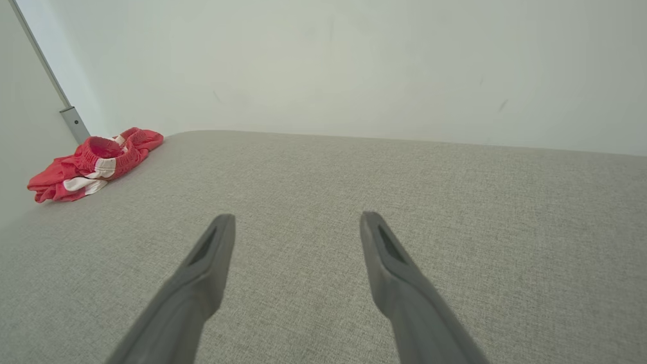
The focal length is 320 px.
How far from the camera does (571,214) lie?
0.229 metres

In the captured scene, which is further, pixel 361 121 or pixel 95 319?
pixel 361 121

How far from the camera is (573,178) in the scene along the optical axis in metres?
0.275

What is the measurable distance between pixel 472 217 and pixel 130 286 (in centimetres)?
27.3

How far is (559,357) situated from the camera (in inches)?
5.71

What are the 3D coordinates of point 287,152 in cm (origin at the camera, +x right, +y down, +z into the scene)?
(-4.7, -3.8, 41.0)

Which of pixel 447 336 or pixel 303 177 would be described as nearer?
pixel 447 336

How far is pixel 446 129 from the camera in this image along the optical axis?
530mm

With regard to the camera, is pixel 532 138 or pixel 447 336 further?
pixel 532 138

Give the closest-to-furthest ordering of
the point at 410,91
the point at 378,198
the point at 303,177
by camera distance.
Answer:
1. the point at 378,198
2. the point at 303,177
3. the point at 410,91

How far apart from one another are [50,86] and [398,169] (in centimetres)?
106.6

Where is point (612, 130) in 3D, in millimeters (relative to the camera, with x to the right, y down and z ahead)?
(387, -69, 430)

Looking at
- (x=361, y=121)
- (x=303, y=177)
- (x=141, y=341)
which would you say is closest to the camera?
(x=141, y=341)

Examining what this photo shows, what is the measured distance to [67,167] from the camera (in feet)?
1.315

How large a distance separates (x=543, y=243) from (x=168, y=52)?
81.3 cm

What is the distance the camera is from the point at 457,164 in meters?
0.326

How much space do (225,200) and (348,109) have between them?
350 millimetres

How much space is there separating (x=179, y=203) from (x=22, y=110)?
871 millimetres

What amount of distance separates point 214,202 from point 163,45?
0.601 m

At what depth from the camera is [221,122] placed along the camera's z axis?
765 mm

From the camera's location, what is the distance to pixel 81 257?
283 mm

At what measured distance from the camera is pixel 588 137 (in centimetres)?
44.6

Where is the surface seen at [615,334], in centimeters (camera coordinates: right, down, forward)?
(14.7, 7.6, 15.0)
